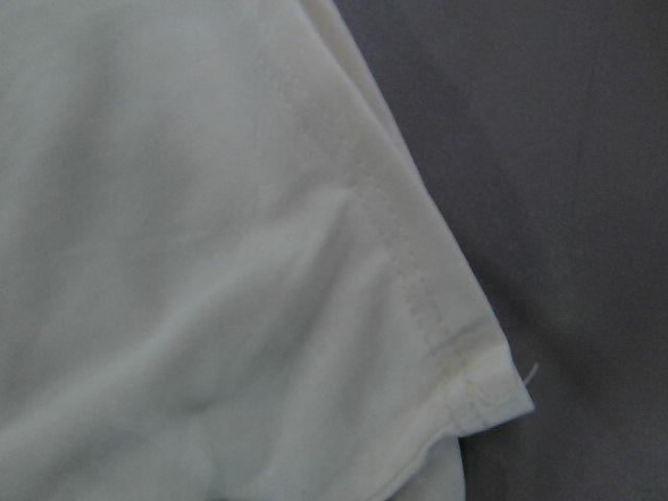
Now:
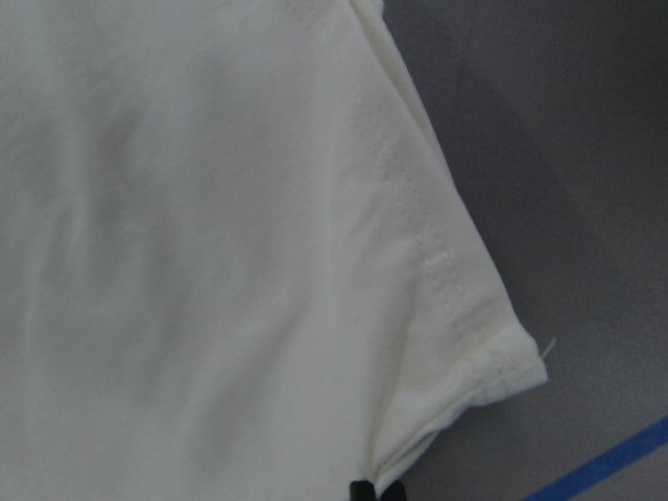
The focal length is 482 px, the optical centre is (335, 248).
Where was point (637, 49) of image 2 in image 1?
out of view
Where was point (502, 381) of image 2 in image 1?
moved
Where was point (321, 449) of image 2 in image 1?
out of view
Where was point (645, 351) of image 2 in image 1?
out of view
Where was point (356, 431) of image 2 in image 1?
out of view
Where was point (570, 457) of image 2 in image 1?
out of view
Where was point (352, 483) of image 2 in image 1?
out of view
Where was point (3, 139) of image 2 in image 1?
out of view
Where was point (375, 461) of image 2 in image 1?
out of view
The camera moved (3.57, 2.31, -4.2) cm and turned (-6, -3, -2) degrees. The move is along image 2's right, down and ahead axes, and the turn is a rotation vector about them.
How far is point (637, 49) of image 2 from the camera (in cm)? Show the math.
In image 1: out of view, so can't triangulate
Depth ≈ 17.4 cm
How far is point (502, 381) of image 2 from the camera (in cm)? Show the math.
In image 1: it moved, so can't triangulate
Depth ≈ 15.1 cm
